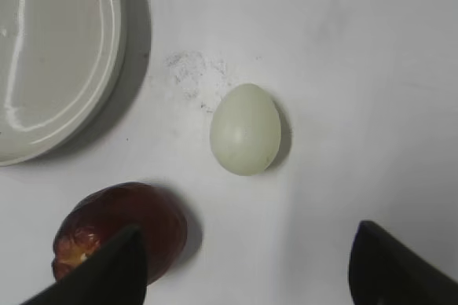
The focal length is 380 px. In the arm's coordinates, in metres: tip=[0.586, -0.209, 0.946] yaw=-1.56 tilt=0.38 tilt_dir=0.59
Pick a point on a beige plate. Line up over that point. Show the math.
Beige plate: pixel (108, 86)
Spot straight below the gripper: (292, 185)
Gap right in the picture ≈ -0.125 m
Gap up in the picture ≈ 0.070 m
Picture right, in the arm's axes = (cos(yaw), sin(yaw)) = (cos(-1.56), sin(-1.56)) = (0.011, -1.000)
Picture up, in the arm's axes = (-sin(yaw), cos(yaw)) = (1.000, 0.011)
Move = gap right × picture right + gap up × picture up = -0.125 × (0.011, -1.000) + 0.070 × (1.000, 0.011) = (0.069, 0.126) m
Goal = tip + move = (0.586, -0.209) + (0.069, 0.126) = (0.655, -0.083) m
Distance to move = √(0.069² + 0.126²) = 0.144 m
Lined up before the move (within 0.02 m)? 0.144 ≥ 0.02, so no
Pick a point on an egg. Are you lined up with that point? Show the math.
Egg: pixel (245, 130)
Spot straight below the gripper: (292, 185)
Gap right in the picture ≈ -0.025 m
Gap up in the picture ≈ 0.040 m
Picture right, in the arm's axes = (cos(yaw), sin(yaw)) = (cos(-1.56), sin(-1.56)) = (0.011, -1.000)
Picture up, in the arm's axes = (-sin(yaw), cos(yaw)) = (1.000, 0.011)
Move = gap right × picture right + gap up × picture up = -0.025 × (0.011, -1.000) + 0.040 × (1.000, 0.011) = (0.040, 0.025) m
Goal = tip + move = (0.586, -0.209) + (0.040, 0.025) = (0.626, -0.184) m
Distance to move = √(0.040² + 0.025²) = 0.047 m
Lined up (within 0.02 m)? 0.047 ≥ 0.02, so no
